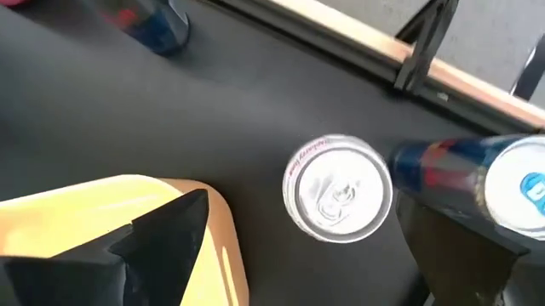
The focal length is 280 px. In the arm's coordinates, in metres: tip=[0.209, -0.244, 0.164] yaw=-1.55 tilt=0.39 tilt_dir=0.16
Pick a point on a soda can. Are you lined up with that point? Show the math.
Soda can: pixel (337, 189)
Spot straight below the gripper: (300, 189)
Offset right in the picture ≈ 0.020 m
Offset up in the picture ≈ 0.001 m
Picture right, in the arm's axes = (cos(yaw), sin(yaw)) = (cos(-1.55), sin(-1.55)) = (0.021, -1.000)
Picture up, in the arm's axes = (-sin(yaw), cos(yaw)) = (1.000, 0.021)
Move = offset right × picture right + offset up × picture up = 0.020 × (0.021, -1.000) + 0.001 × (1.000, 0.021) = (0.001, -0.020) m
Target = tip + move = (0.209, -0.244) + (0.001, -0.020) = (0.210, -0.264) m
Length of the move = √(0.001² + (-0.020)²) = 0.02002 m
Lined up (within 0.02 m)? 0.02002 ≥ 0.02, so no
